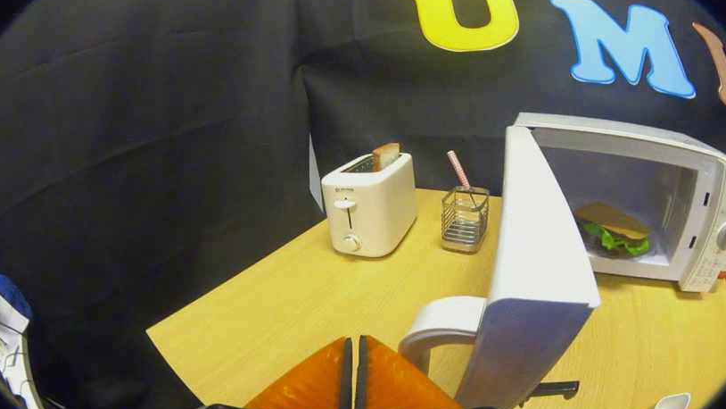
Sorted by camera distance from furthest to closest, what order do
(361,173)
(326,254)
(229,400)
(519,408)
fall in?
(326,254) → (361,173) → (229,400) → (519,408)

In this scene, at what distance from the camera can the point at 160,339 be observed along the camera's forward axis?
0.344 metres

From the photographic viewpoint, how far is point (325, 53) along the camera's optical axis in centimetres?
82.9

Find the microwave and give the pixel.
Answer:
[684, 196]

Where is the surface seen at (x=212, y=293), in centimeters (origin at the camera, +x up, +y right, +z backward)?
(-18.6, -28.3, -47.3)

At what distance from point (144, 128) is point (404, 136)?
2.286 ft

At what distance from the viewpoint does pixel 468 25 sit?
0.578 metres

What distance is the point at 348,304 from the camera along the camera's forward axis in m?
0.397

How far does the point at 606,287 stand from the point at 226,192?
34.56 inches

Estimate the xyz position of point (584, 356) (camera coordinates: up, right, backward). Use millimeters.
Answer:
(-185, 247, -207)

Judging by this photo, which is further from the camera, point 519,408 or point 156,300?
point 156,300

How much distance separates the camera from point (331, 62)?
832 millimetres

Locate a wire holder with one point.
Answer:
[465,219]

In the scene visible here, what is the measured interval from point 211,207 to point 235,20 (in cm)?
65.5

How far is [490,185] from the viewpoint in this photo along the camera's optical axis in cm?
71.6

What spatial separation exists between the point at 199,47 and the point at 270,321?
79.1 cm

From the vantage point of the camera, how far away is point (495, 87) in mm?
614

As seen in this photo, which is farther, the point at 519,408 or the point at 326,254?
the point at 326,254

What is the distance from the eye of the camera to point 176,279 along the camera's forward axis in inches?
25.54

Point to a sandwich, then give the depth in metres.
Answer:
(614, 229), 0.297 metres

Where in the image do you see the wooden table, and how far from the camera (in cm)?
(283, 304), 41.9 cm

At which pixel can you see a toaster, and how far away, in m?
[367,204], 0.457 m
